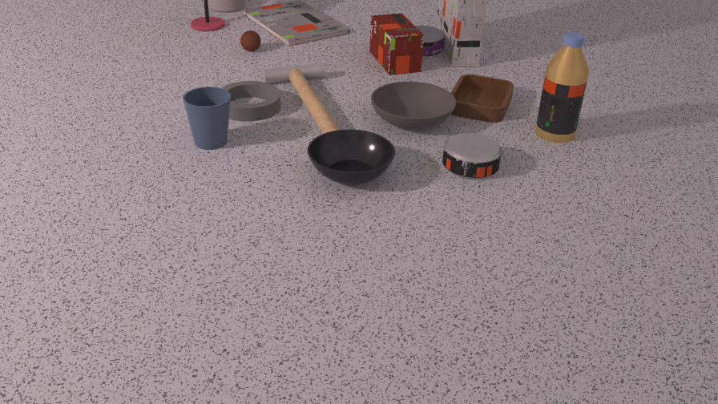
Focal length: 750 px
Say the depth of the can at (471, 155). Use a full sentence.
In this image, the depth of the can at (471, 155) is roughly 4 ft.

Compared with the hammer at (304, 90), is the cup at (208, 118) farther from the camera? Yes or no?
no

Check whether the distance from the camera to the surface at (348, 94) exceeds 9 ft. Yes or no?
no

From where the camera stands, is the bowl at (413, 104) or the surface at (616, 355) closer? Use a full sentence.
Of the bowl at (413, 104) and the surface at (616, 355), the one in front from the camera's view is the surface at (616, 355).

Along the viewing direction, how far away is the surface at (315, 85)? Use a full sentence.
The distance between the lens and the surface at (315, 85) is 4 ft.

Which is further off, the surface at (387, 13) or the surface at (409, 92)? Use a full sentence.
Measured from the camera, the farther of the surface at (387, 13) and the surface at (409, 92) is the surface at (387, 13).

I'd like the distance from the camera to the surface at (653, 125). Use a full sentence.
Seen from the camera, the surface at (653, 125) lies at a depth of 4 ft.

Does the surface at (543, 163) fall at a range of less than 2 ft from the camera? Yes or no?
no

